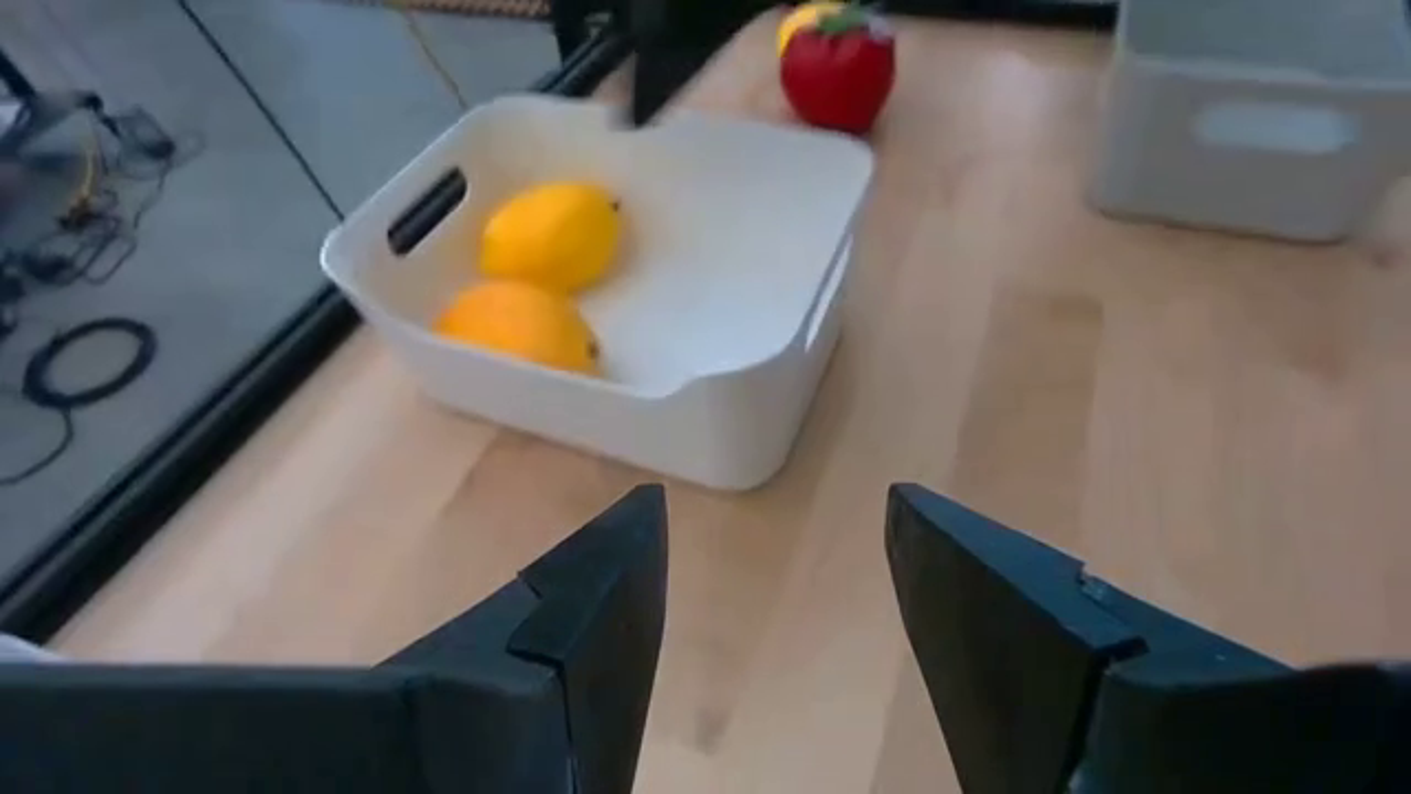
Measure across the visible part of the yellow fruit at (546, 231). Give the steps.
Physical span ≈ 6.0 cm
Opposite edges: (490, 220), (615, 246)
Apparent span = √((615 - 490)² + (246 - 220)²) = 128 px
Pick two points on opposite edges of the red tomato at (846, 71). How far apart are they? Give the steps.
Physical span ≈ 6.5 cm
Opposite edges: (788, 42), (886, 91)
Apparent span = √((886 - 788)² + (91 - 42)²) = 110 px
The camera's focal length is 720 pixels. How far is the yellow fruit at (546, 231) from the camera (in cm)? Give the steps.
Distance from the camera = focal length · physical span / apparent span = 720 · 6.0 / 128 = 33.8 cm
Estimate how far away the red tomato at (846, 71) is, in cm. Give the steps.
Distance from the camera = focal length · physical span / apparent span = 720 · 6.5 / 110 = 42.5 cm
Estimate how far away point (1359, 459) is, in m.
0.267
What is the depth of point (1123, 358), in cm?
30.9
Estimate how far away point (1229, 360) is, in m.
0.303
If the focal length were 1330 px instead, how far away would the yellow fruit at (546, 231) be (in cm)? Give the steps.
Distance from the camera = focal length · physical span / apparent span = 1330 · 6.0 / 128 = 62.3 cm
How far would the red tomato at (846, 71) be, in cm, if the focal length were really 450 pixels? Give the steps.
Distance from the camera = focal length · physical span / apparent span = 450 · 6.5 / 110 = 26.6 cm
